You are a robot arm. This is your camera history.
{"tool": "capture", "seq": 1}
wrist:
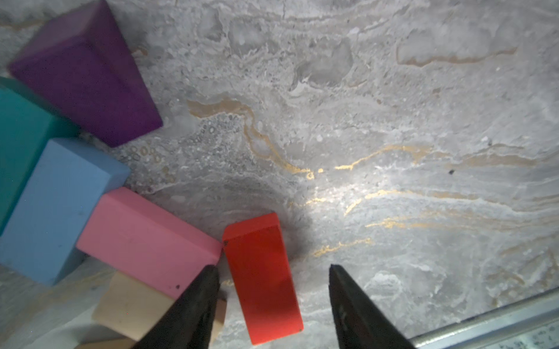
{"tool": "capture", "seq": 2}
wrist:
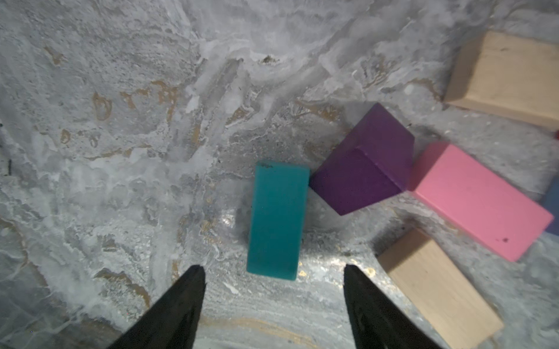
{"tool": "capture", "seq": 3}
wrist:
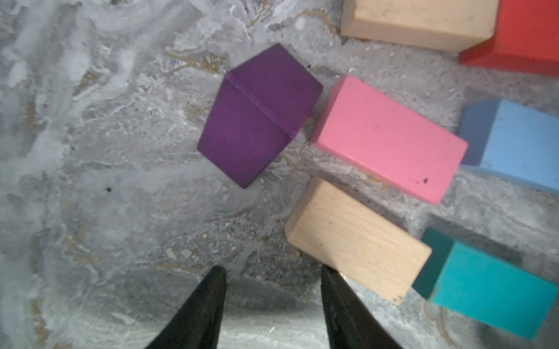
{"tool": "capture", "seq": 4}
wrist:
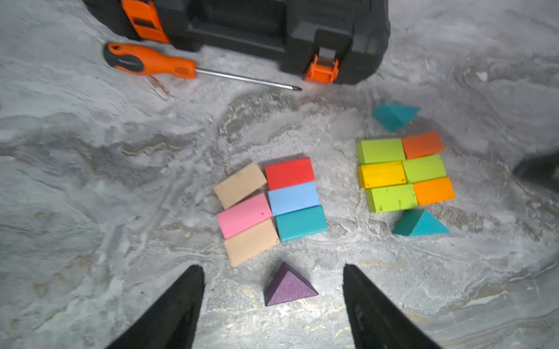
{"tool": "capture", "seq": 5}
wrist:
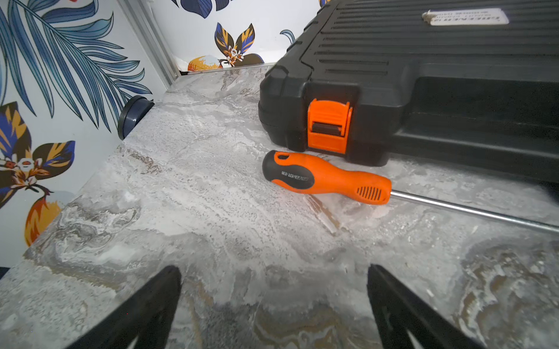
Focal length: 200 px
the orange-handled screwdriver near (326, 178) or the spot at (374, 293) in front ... the spot at (374, 293)
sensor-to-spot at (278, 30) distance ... 38.7 cm
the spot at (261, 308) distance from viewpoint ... 13.9 cm
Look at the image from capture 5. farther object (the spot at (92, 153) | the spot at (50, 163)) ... the spot at (92, 153)
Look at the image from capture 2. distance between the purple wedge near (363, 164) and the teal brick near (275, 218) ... 5.2 cm
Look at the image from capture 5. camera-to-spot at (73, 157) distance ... 27.7 cm
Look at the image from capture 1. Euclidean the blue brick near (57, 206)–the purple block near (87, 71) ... 5.9 cm
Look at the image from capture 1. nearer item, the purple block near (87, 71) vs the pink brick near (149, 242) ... the purple block
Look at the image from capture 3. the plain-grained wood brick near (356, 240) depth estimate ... 8.8 cm
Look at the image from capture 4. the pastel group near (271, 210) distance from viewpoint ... 24.3 cm
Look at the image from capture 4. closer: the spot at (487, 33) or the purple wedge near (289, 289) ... the purple wedge near (289, 289)
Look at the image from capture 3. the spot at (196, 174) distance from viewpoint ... 9.2 cm
